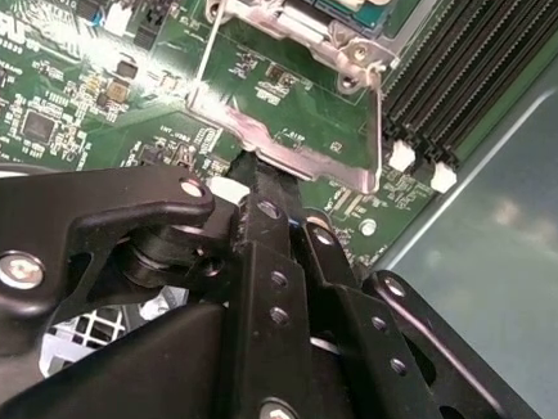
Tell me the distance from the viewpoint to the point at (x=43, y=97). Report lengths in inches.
7.5in or so.
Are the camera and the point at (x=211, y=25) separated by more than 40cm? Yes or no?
no
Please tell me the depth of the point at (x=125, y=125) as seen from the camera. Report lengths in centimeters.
The camera is 20.0cm from the point at (x=125, y=125).
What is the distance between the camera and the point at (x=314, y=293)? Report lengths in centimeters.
11.0cm, roughly.
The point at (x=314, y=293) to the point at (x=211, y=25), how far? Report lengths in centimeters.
Straight line: 11.5cm.
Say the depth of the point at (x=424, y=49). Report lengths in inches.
It's 7.5in away.
